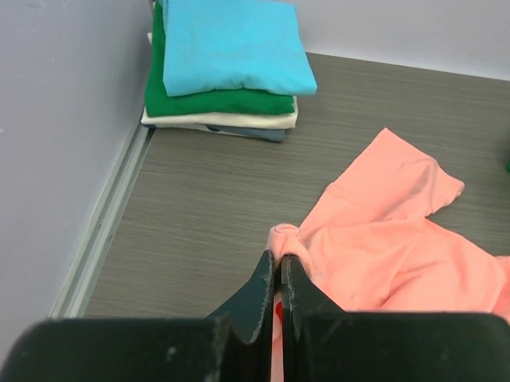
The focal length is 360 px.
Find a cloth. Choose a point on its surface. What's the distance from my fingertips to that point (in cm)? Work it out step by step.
Where the fingertips would meet: at (281, 261), depth: about 14.9 cm
Cloth: at (225, 44), depth: about 50.9 cm
Forward = object depth - fingertip depth = 50.9 - 14.9 = 36.0 cm
Right of the fingertips: about -8.9 cm
Down from the fingertips: about -27.0 cm
Distance = sqrt(forward^2 + right^2 + down^2) = sqrt(36.0^2 + (-8.9)^2 + (-27.0)^2) = 45.9 cm
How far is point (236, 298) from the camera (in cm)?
9.5
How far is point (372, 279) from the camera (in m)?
0.488
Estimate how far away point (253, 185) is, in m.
0.549
